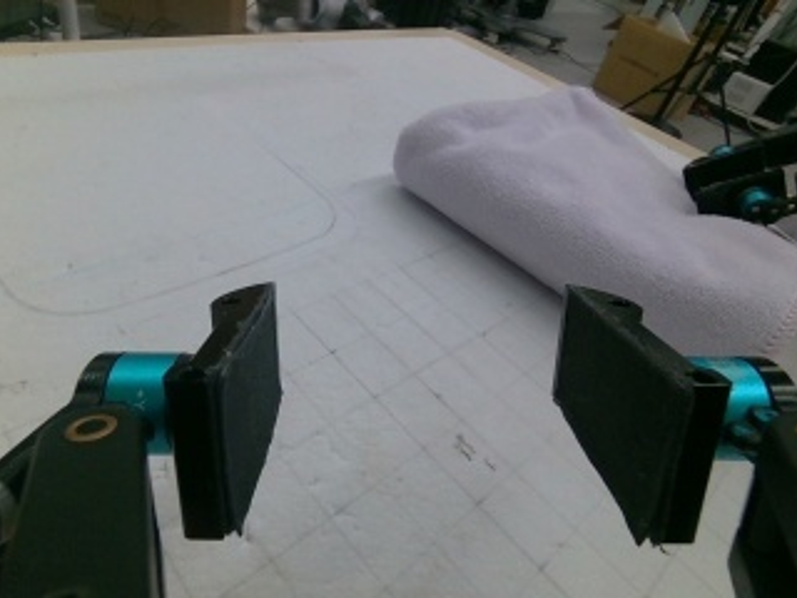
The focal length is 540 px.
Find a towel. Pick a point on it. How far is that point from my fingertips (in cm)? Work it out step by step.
Where the fingertips would meet: pixel (412, 334), depth ~ 11.4 cm
Towel: pixel (536, 170), depth ~ 24.9 cm
Ahead = object depth - fingertip depth = 24.9 - 11.4 = 13.5 cm
Right of the fingertips ~ 6.9 cm
Down from the fingertips ~ -6.7 cm
Total distance = sqrt(ahead**2 + right**2 + down**2) = sqrt(13.5**2 + 6.9**2 + (-6.7)**2) = 16.6 cm
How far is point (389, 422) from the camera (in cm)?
17.9
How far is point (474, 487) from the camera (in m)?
0.167
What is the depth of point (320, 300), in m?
0.216
